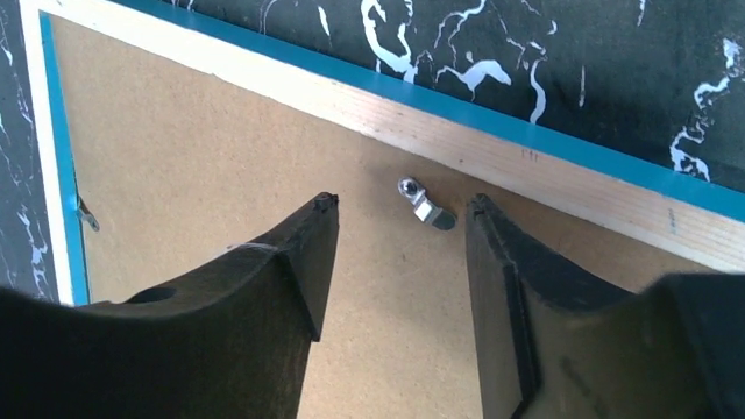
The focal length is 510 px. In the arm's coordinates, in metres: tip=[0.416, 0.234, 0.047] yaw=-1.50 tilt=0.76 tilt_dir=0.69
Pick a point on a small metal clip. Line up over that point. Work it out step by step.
Small metal clip: at (427, 206)
Going straight down, the gripper lands at: (423, 187)
Offset right in the image ≈ 0.003 m
Offset up in the image ≈ -0.005 m
Image right, in the arm's axes = (cos(yaw), sin(yaw)) = (cos(-1.50), sin(-1.50)) = (0.071, -0.997)
Image up, in the arm's axes = (-sin(yaw), cos(yaw)) = (0.997, 0.071)
Move = offset right × image right + offset up × image up = 0.003 × (0.071, -0.997) + (-0.005) × (0.997, 0.071) = (-0.005, -0.003) m
New position = tip + move = (0.416, 0.234) + (-0.005, -0.003) = (0.411, 0.231) m
Length of the move = √((-0.005)² + (-0.003)²) = 0.006 m
Lined up before the move (within 0.02 m)? 0.006 < 0.02, so yes
